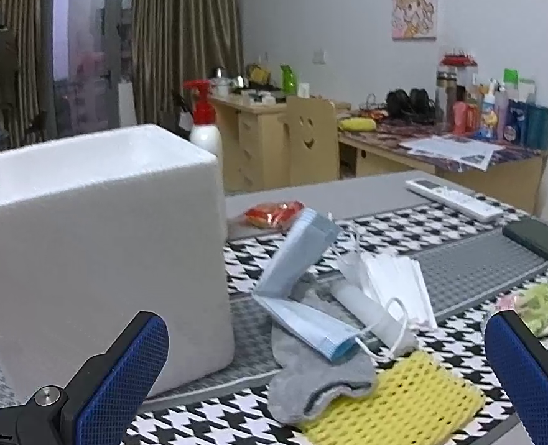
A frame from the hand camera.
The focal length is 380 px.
**Camera distance of the point at (35,5)? Give it in centimetres.**
~271.8 cm

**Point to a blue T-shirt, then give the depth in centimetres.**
blue T-shirt not visible

**Point to the white foam box.**
(92,261)

**Point to a blue face mask, then give the depth in centimetres.**
(307,311), 31.2 cm

**Estimate depth: the point at (242,67). Give it in centimetres.**
~368.4 cm

